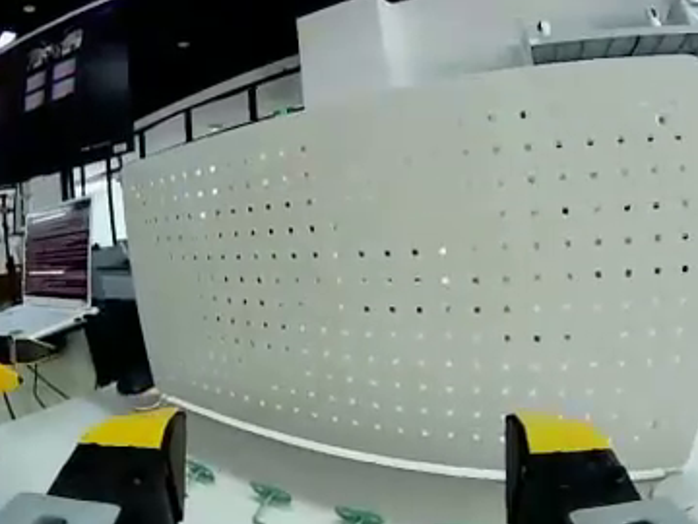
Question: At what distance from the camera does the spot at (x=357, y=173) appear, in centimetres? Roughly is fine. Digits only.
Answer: 36

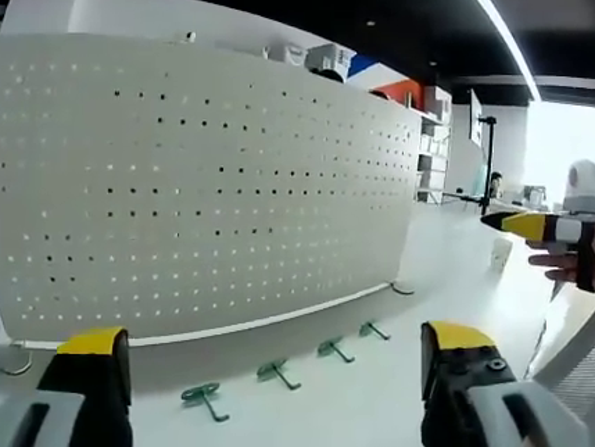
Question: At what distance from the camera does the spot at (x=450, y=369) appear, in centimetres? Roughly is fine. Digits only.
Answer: 7

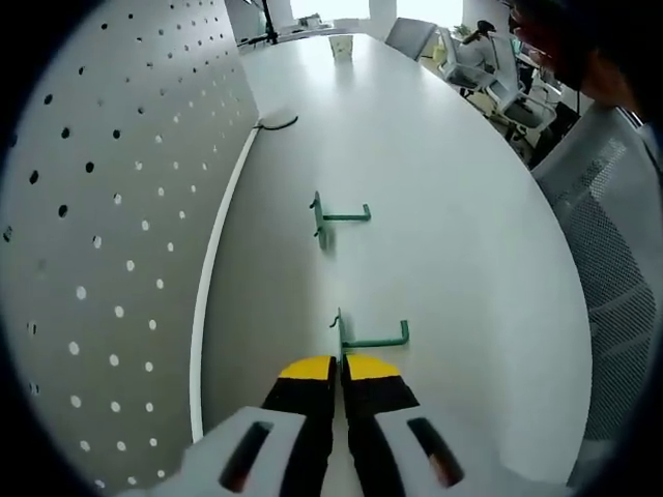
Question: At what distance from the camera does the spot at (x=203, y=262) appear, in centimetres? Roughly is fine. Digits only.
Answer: 15

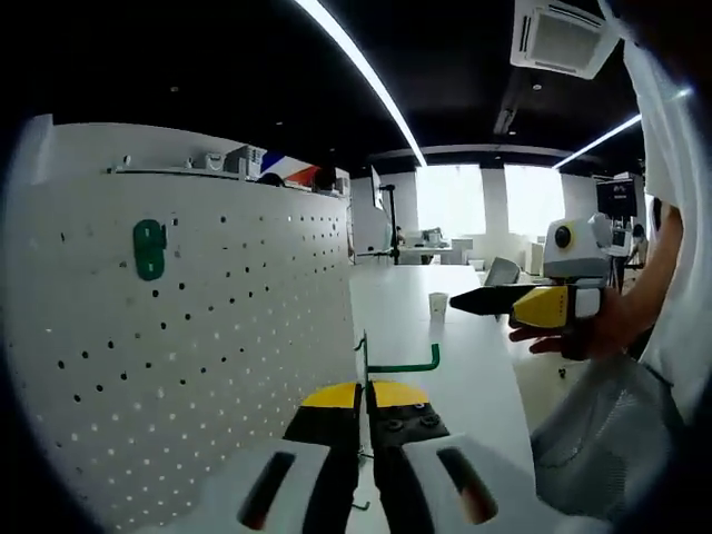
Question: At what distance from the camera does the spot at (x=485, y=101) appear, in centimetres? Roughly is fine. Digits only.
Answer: 250

